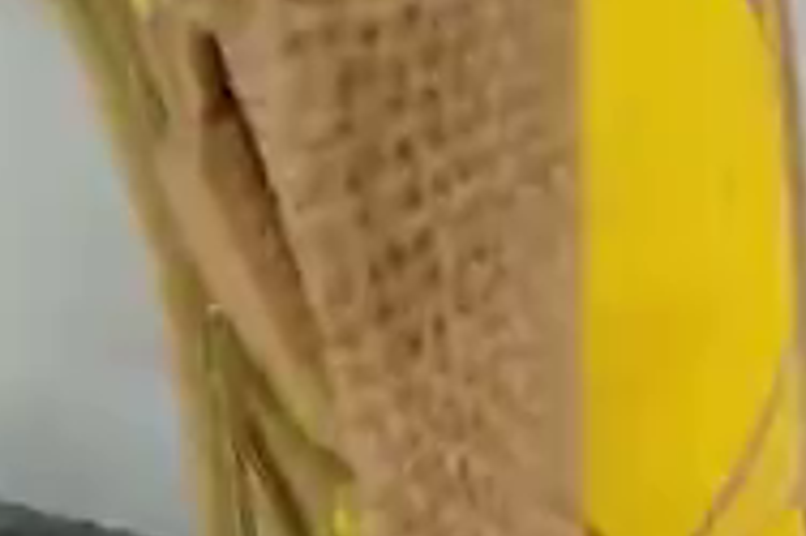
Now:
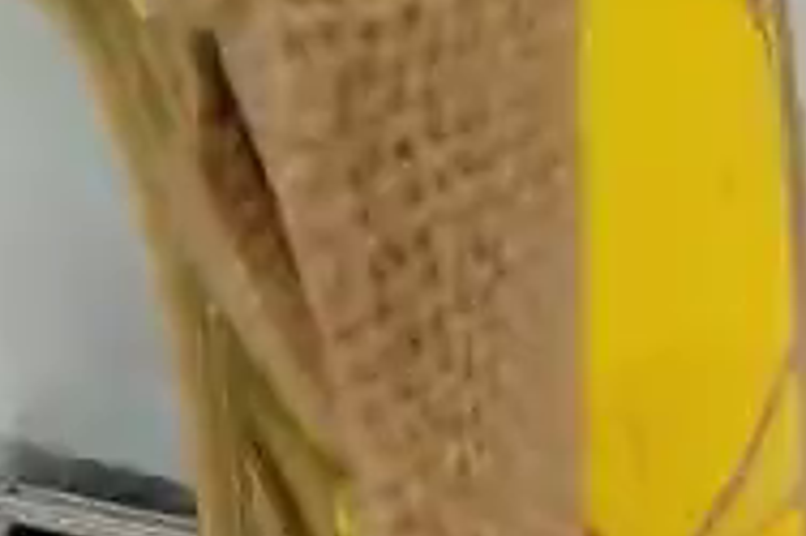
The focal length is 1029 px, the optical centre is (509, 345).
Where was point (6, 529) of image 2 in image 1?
out of view
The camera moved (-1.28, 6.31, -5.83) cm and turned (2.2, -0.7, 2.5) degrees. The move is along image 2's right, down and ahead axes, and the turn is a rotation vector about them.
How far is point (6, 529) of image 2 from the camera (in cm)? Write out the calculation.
Match in image 1: out of view, so can't triangulate
Depth by eye ≈ 67.4 cm
